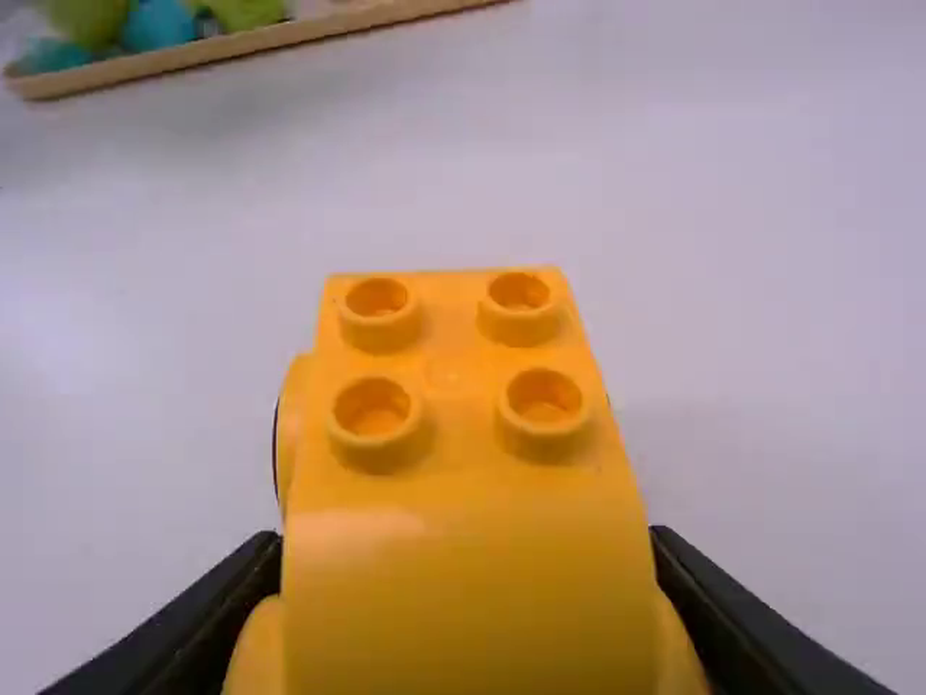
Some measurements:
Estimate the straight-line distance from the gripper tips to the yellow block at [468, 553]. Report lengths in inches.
1.5 inches
